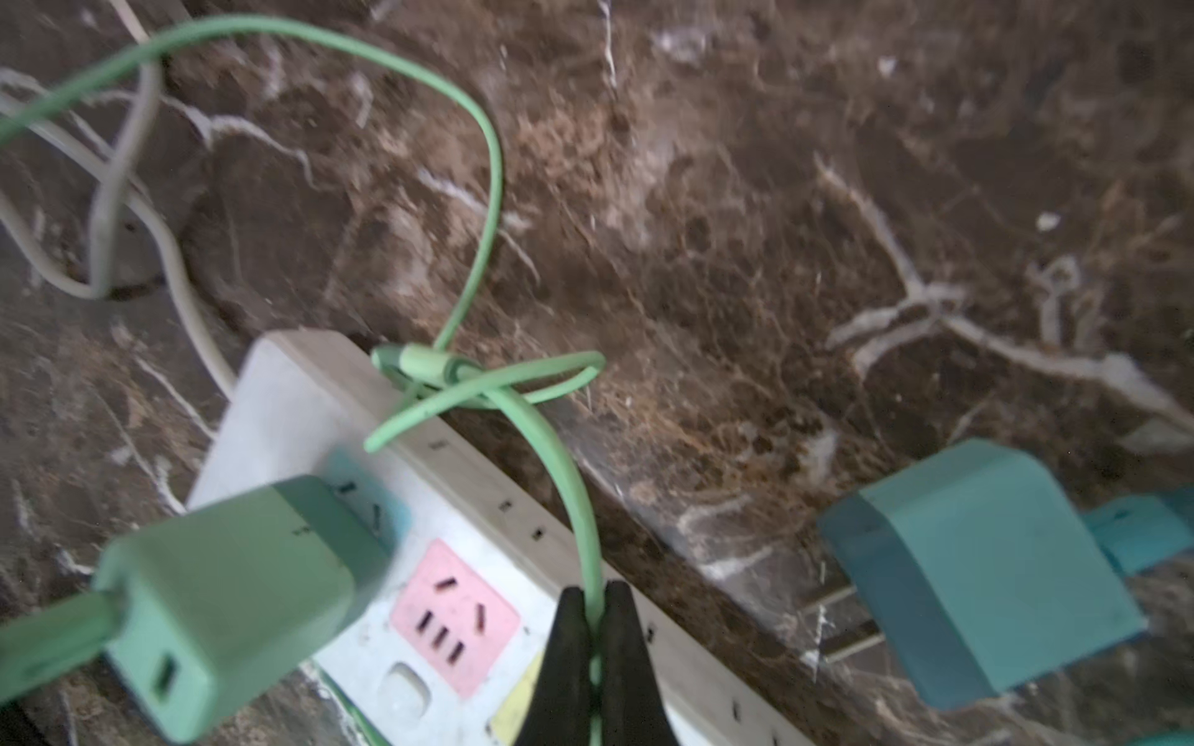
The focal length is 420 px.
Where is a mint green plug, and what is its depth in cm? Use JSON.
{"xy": [225, 595], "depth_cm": 9.1}
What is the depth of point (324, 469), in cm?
13.3
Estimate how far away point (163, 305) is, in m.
0.190
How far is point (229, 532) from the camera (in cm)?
10.2
